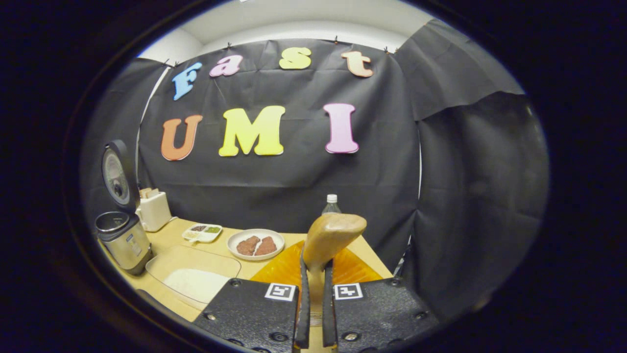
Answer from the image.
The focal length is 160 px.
How far away from the viewer does point (343, 230) sit?
1) 5.1 centimetres 2) 7.8 centimetres 3) 2.1 centimetres 4) 3.3 centimetres
2)
Determine whether point (441, 188) or point (416, 227) is closer to the camera.
1) point (441, 188) 2) point (416, 227)
1)
Verify: point (430, 247) has smaller depth from the camera than point (368, 69).
1) Yes 2) No
1)
Say the depth of point (328, 132).
1) 73.3 centimetres 2) 35.0 centimetres 3) 8.0 centimetres 4) 16.7 centimetres
1)
Tell me how far it is between point (368, 69) and point (328, 132).
1) 32.9 centimetres 2) 59.1 centimetres
2)
Report the depth value at point (298, 142).
1) 74.6 centimetres 2) 117.7 centimetres
1)
